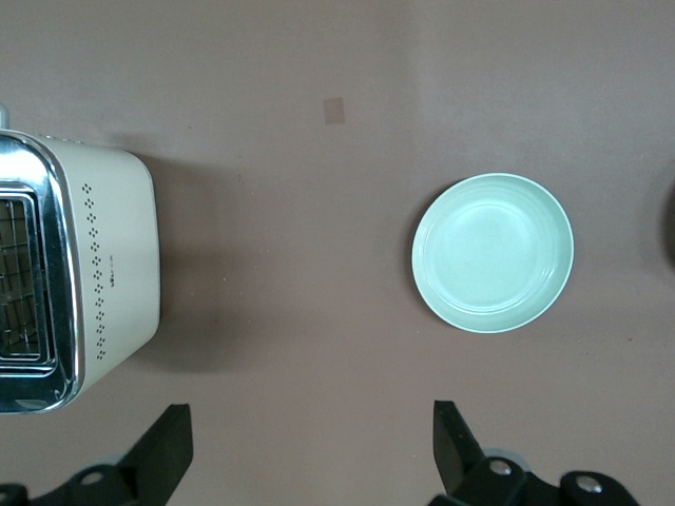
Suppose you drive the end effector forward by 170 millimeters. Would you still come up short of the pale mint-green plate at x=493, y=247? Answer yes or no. Yes
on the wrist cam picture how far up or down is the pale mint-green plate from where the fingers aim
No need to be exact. Up by 44 millimeters
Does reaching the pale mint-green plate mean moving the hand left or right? Right
